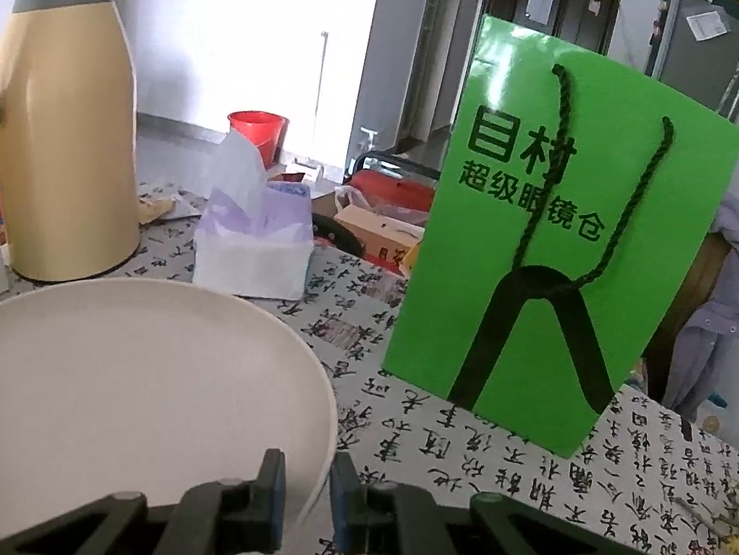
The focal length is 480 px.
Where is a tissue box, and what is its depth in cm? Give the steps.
Pixel: (256, 256)
Endpoints: (194, 238), (313, 246)
Span in the image = √((313 − 194)² + (246 − 238)²) = 119 px
Real span ≈ 10.5 cm
Depth = focal length × real span / span in the image = 480 × 10.5 / 119 = 42.4 cm
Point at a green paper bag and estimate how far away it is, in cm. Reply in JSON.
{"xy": [529, 350], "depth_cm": 32.3}
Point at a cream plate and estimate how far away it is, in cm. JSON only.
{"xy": [118, 385], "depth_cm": 20.9}
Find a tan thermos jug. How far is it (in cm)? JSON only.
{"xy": [58, 106], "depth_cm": 32.3}
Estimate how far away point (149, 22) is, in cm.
276.3
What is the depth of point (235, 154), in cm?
41.1
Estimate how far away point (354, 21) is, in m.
2.174
